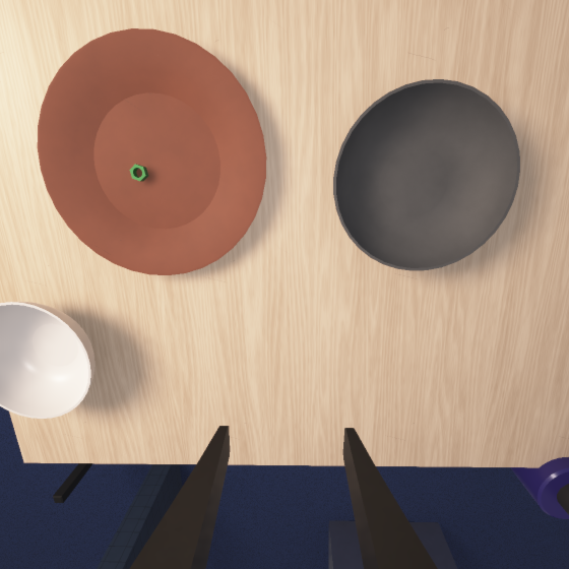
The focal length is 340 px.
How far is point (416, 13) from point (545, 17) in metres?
0.125

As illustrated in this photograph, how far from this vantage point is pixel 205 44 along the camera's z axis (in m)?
0.350

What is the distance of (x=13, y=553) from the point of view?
1860 millimetres

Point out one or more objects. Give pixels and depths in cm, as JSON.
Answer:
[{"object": "bowl", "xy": [427, 175], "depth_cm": 37.1}, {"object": "plate", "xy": [159, 130], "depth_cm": 37.1}, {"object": "nut", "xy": [134, 171], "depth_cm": 37.9}]

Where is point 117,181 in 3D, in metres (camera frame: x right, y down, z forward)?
(-0.191, -0.118, 0.387)

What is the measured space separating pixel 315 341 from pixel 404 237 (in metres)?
0.168

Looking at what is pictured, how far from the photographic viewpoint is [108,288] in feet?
1.403

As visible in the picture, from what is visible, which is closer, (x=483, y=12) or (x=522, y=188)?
(x=483, y=12)

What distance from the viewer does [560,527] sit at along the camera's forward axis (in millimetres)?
1650

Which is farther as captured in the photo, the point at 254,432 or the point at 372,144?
the point at 254,432

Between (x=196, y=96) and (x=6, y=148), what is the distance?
0.760 feet

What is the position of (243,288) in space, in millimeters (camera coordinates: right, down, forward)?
(-51, 4, 420)

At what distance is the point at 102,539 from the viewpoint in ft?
5.914

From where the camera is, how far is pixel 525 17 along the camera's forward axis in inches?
13.05

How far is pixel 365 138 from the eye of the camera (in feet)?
1.151

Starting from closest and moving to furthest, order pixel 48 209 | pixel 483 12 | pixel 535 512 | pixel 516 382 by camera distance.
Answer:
pixel 483 12, pixel 48 209, pixel 516 382, pixel 535 512

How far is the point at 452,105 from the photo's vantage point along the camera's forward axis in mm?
335

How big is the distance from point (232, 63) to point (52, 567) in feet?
8.741
